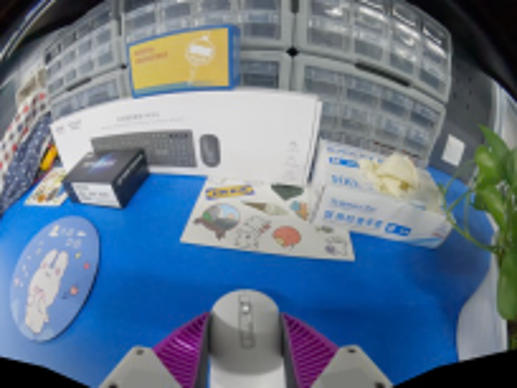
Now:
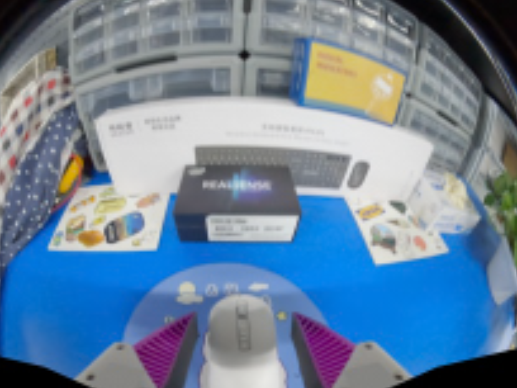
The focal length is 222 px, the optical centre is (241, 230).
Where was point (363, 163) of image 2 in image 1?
[209, 137]
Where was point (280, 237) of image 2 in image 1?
[111, 202]
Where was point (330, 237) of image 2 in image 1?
[157, 209]
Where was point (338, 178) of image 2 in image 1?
[189, 156]
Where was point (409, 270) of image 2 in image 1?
[230, 261]
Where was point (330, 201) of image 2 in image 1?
[188, 179]
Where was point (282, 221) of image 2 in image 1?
[105, 189]
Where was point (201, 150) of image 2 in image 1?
[94, 141]
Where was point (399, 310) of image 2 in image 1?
[173, 298]
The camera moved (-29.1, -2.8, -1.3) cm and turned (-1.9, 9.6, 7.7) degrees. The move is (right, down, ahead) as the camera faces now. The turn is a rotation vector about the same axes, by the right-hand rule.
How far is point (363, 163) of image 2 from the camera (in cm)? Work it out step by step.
In image 1: (209, 137)
Lens distortion: too large to triangulate
Depth ≈ 28.6 cm
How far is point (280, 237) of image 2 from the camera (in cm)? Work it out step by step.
In image 1: (111, 202)
Lens distortion: too large to triangulate
Depth ≈ 26.6 cm
